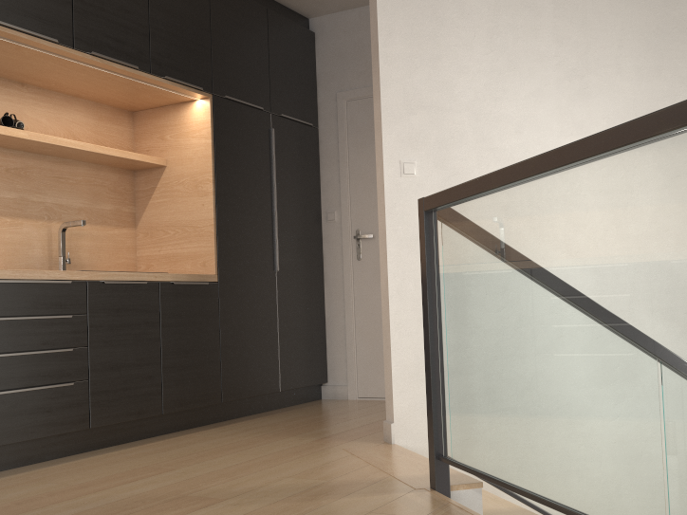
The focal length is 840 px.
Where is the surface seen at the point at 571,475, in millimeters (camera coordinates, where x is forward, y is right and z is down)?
(2047, 558, 534)

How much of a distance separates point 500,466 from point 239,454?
161 cm

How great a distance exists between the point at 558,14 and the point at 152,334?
2.62 meters

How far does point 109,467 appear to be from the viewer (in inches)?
140

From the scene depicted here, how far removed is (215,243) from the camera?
4.84 metres

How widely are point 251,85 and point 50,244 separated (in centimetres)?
158

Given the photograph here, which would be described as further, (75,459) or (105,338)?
(105,338)

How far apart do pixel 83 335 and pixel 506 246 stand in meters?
2.32

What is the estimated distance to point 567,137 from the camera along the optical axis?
13.7 feet

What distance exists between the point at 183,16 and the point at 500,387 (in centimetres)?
317

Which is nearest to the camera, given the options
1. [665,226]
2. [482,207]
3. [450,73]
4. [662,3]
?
[665,226]

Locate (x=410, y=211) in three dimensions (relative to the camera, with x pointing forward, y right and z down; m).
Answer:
(3.93, 0.31, -0.22)

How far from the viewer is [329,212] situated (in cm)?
588

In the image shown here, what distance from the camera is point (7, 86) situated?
4.36 meters

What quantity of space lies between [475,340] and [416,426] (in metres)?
1.40

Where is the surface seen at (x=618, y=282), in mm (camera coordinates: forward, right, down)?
(1845, 605, 54)

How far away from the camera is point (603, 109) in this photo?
167 inches

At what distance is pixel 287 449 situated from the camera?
3820mm

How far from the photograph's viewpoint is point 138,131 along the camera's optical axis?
5.14m

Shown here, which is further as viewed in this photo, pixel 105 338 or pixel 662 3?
pixel 662 3

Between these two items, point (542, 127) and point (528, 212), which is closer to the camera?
point (528, 212)

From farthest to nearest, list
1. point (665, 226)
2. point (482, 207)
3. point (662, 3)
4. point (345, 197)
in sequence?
point (345, 197) > point (662, 3) > point (482, 207) > point (665, 226)

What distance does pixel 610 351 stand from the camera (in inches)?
73.9
